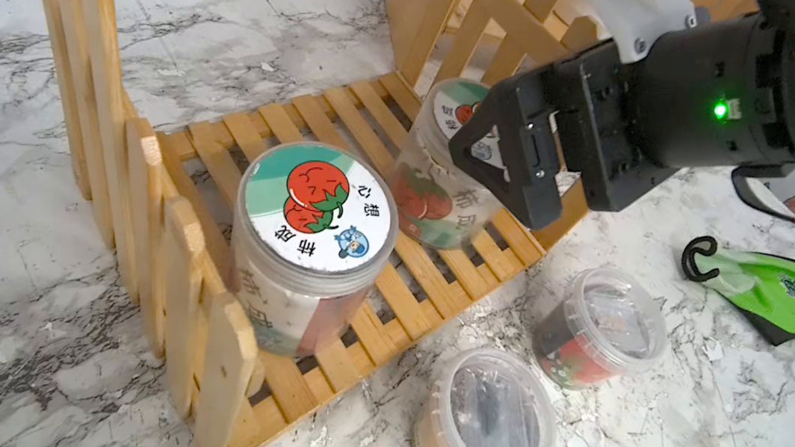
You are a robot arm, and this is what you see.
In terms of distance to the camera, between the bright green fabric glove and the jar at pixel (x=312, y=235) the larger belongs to the bright green fabric glove.
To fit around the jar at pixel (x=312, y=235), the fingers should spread 7.5 centimetres.
